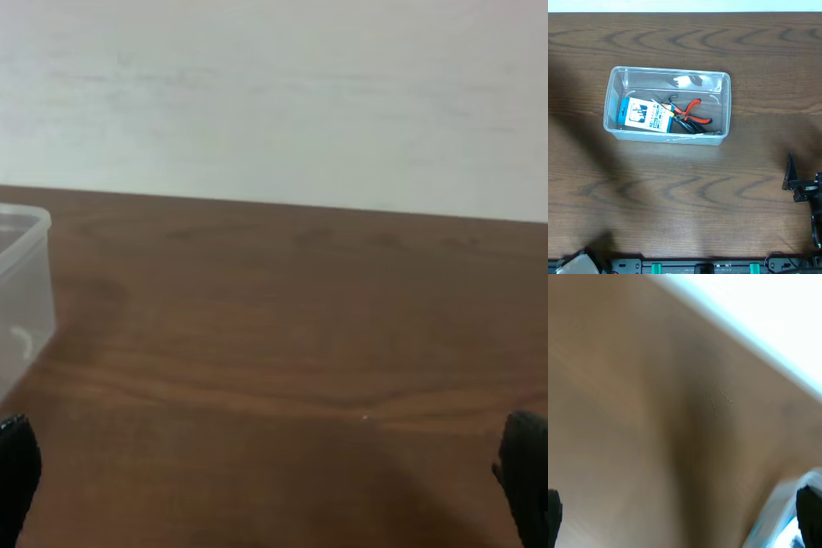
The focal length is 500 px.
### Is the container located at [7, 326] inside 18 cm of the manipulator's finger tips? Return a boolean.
False

